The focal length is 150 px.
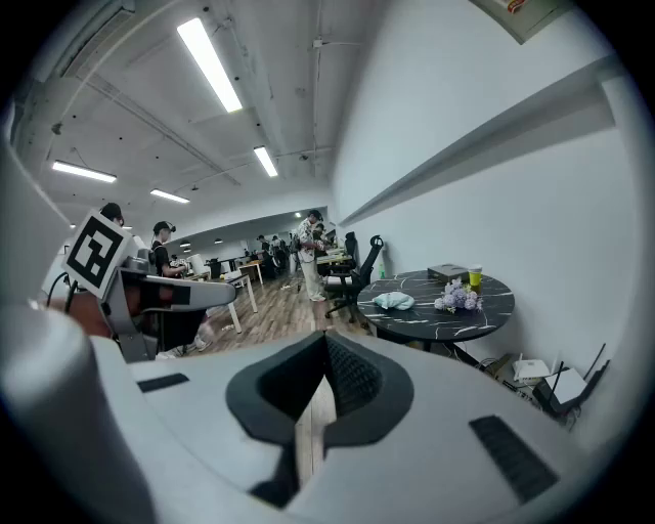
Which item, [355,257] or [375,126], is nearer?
[375,126]

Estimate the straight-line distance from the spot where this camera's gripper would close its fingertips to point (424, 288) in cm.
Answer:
86.1

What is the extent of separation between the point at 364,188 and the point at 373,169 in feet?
1.222

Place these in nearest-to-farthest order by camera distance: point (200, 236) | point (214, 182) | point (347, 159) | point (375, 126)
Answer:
point (375, 126) → point (347, 159) → point (214, 182) → point (200, 236)

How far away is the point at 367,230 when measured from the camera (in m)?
2.619

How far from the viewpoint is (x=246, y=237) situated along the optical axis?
16.042 ft

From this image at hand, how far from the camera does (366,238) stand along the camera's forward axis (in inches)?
107.98

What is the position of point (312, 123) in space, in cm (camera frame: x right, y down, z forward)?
(-26.7, -250.9, 233.5)

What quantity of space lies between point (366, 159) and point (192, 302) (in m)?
2.095

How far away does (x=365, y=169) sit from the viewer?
177.3 centimetres

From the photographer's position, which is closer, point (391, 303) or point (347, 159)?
point (391, 303)

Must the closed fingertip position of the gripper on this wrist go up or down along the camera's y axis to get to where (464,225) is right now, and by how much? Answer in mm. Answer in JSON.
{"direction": "up", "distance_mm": 258}

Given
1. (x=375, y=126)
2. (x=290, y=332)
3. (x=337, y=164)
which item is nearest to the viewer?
(x=375, y=126)

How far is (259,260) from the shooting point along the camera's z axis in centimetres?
496.7

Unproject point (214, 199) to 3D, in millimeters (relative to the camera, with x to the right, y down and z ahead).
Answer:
(-3602, -1889, 4135)

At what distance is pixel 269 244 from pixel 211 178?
2698 millimetres

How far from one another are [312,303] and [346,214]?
1.923 metres

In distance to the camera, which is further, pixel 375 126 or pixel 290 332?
pixel 290 332

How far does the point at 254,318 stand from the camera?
2349 millimetres

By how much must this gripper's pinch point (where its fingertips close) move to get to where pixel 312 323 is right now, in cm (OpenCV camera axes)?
(-18.5, 82.9, 186.1)

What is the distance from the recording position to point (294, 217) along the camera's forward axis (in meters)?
5.000

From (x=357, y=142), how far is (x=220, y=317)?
3.656 meters

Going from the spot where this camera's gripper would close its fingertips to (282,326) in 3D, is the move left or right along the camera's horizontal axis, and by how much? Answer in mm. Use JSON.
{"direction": "left", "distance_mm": 602}

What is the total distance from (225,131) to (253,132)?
52.6cm

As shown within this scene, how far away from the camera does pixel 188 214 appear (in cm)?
406.5

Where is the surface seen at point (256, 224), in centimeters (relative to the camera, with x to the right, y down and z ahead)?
(-237.2, -112.3, 487.0)

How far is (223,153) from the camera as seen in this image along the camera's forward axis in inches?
104.55
